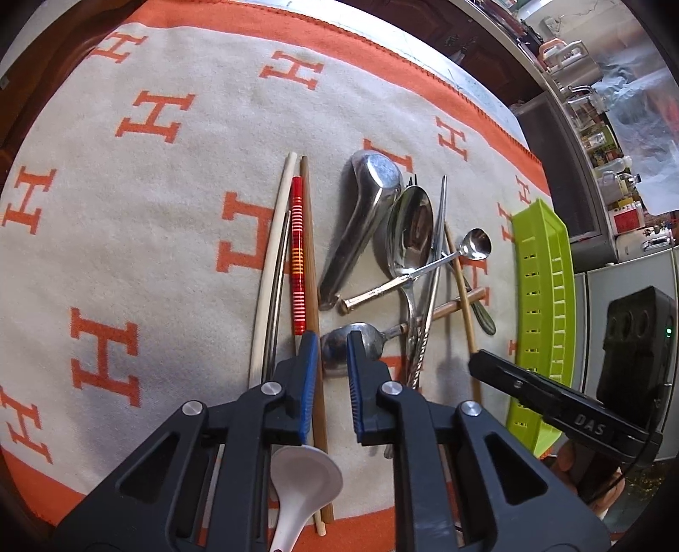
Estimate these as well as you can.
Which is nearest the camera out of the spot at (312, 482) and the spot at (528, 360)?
The spot at (312, 482)

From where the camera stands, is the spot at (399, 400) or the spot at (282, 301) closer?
The spot at (399, 400)

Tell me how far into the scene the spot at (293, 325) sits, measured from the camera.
13.3 centimeters

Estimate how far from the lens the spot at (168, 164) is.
11.9 centimeters

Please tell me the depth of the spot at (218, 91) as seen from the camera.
13.8 centimeters

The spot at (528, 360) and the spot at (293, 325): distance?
24.4 centimeters

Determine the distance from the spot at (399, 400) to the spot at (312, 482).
8.4 centimeters

